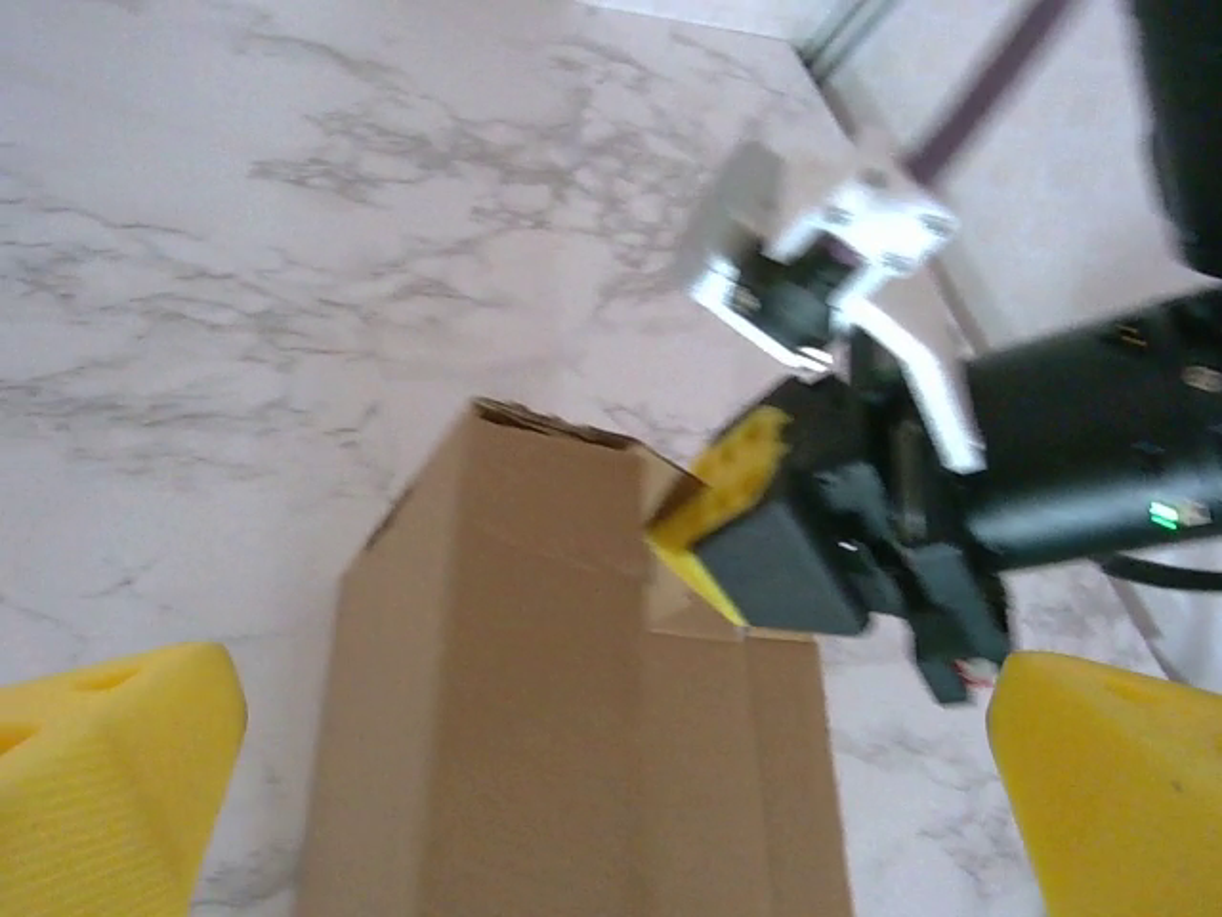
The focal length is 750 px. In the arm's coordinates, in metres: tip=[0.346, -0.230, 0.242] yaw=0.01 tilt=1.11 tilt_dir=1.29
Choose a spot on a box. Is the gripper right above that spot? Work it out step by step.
Box: at (554, 726)
Spot straight below the gripper: (427, 758)
Gap right in the image ≈ 0.028 m
Gap up in the image ≈ 0.009 m
Image right, in the arm's axes = (cos(yaw), sin(yaw)) = (cos(0.01), sin(0.01)) = (1.000, 0.010)
Image up, in the arm's axes = (-sin(yaw), cos(yaw)) = (-0.010, 1.000)
Move = gap right * image right + gap up * image up = 0.028 * (1.000, 0.010) + 0.009 * (-0.010, 1.000) = (0.028, 0.009) m
Goal = tip + move = (0.346, -0.230) + (0.028, 0.009) = (0.374, -0.221) m
Length of the move = sqrt(0.028^2 + 0.009^2) = 0.029 m
Lined up (within 0.02 m)? 0.029 >= 0.02, so no
